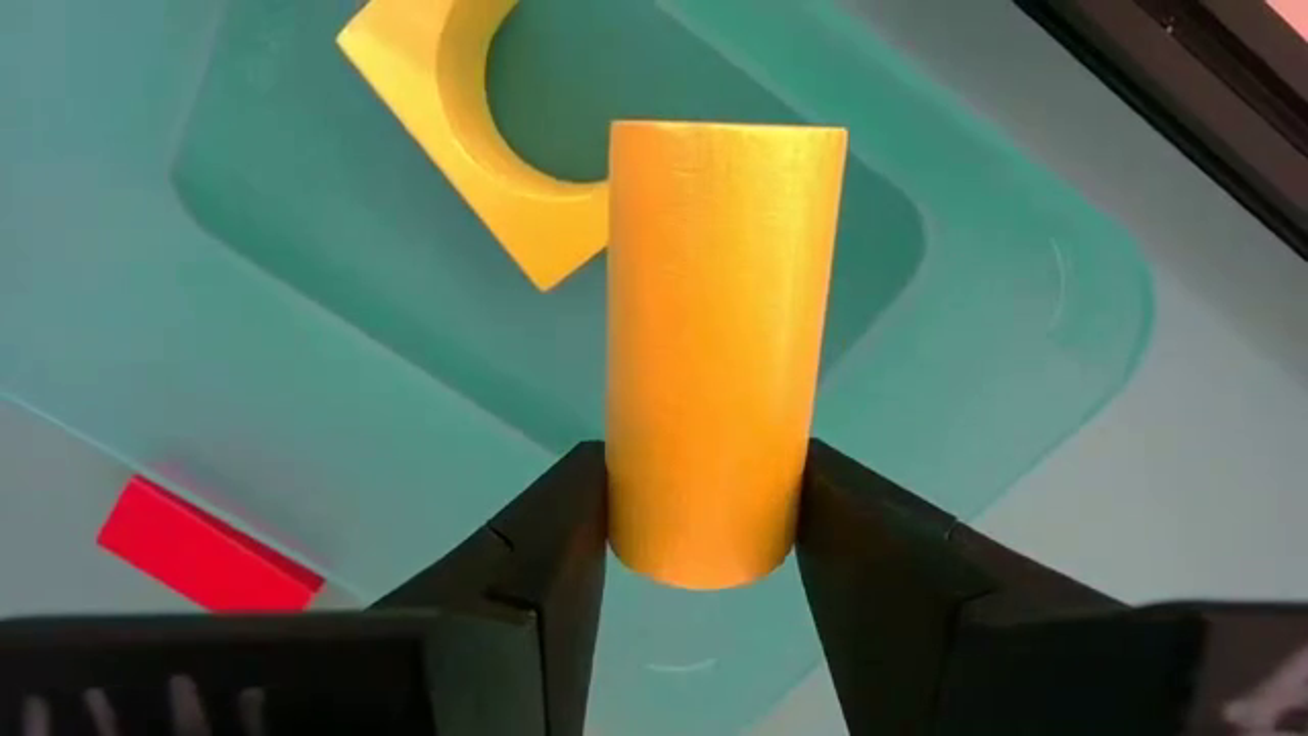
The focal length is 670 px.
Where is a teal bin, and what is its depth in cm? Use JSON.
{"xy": [278, 328], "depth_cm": 18.2}
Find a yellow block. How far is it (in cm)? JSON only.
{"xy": [724, 205], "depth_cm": 7.6}
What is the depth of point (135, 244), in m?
0.177
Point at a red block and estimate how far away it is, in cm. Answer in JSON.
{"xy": [178, 544], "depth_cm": 19.4}
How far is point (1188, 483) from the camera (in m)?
0.179
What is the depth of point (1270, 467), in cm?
17.5
